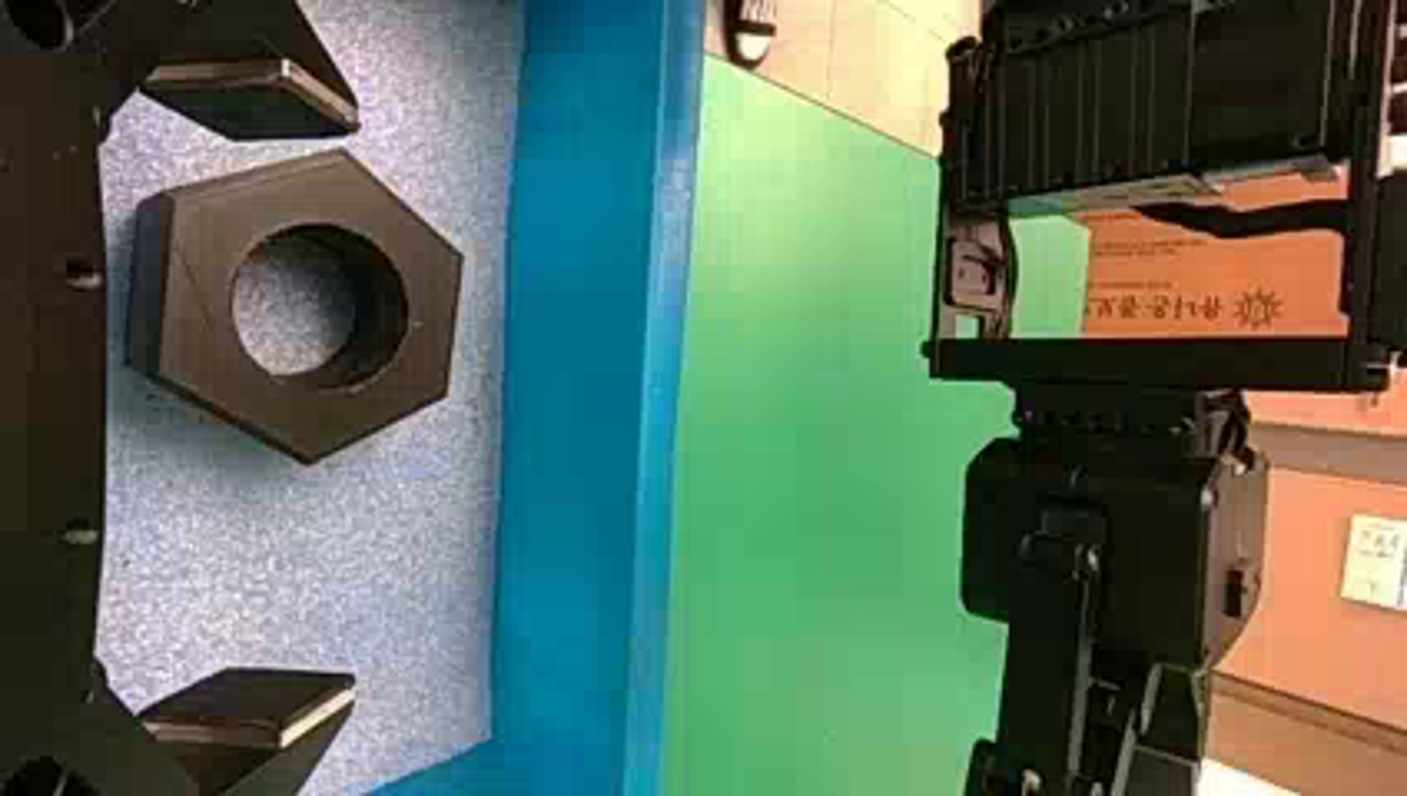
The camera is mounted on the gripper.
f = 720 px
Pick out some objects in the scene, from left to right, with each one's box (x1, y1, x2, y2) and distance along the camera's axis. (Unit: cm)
black hexagonal nut: [129, 149, 461, 464]; 20.0 cm
orange cardboard box: [1082, 176, 1407, 438]; 218.6 cm

